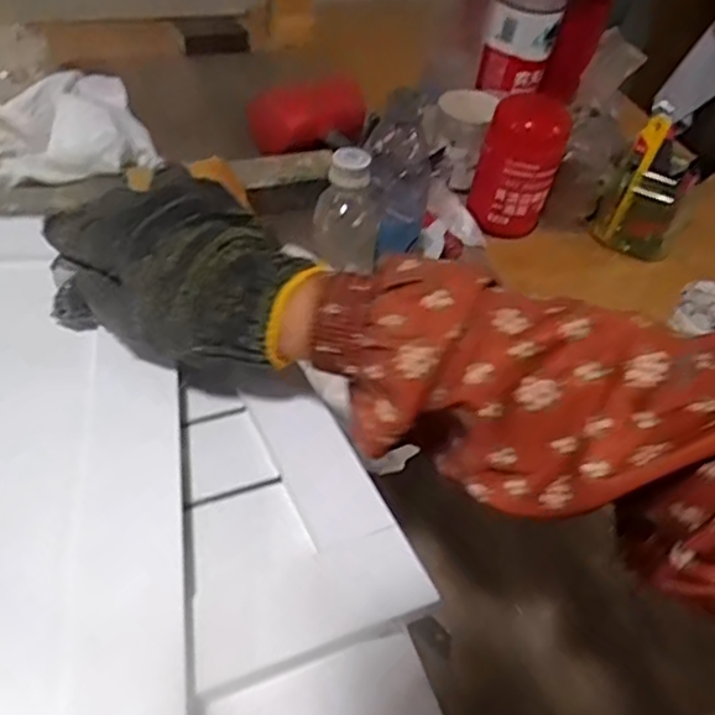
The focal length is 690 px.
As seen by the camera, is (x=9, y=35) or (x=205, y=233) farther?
(x=9, y=35)

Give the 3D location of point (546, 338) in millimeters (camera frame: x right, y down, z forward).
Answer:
(76, -7, 288)

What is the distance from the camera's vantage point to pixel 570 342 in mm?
289

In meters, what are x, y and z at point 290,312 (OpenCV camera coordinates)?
(-0.030, -0.019, 0.306)

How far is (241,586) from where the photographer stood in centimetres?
28.5

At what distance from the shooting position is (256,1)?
46.22 inches

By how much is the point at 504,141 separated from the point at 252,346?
551 millimetres

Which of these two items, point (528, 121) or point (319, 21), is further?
point (319, 21)

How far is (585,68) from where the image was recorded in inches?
37.35

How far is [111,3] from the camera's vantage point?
1181 millimetres

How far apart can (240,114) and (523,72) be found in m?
0.365

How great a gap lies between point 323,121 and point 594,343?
65.7 centimetres

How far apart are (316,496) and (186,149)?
687 millimetres

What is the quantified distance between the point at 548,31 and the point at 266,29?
0.449 meters

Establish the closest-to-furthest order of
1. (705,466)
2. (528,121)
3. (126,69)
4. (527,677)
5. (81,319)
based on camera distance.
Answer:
1. (705,466)
2. (81,319)
3. (527,677)
4. (528,121)
5. (126,69)

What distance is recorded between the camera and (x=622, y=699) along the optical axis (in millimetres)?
432

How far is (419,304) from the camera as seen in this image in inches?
11.62

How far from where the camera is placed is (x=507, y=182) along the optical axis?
0.789 metres

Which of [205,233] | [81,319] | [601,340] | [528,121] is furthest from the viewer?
[528,121]

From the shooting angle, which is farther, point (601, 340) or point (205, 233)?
point (205, 233)

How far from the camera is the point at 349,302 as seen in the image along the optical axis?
1.005ft

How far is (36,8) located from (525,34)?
0.769m

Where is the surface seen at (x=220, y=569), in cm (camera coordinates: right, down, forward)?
(-6.0, 9.3, 28.9)
